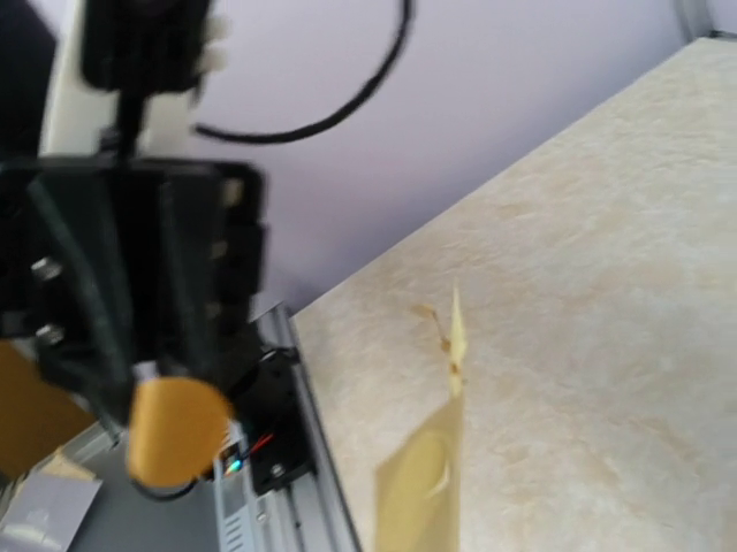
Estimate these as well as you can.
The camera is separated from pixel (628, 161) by 0.62 meters.
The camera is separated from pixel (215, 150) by 0.70 meters.
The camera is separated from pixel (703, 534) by 0.31 meters.
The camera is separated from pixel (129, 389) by 0.12 meters.
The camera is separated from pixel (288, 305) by 0.81 meters.
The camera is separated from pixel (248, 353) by 0.54 meters.
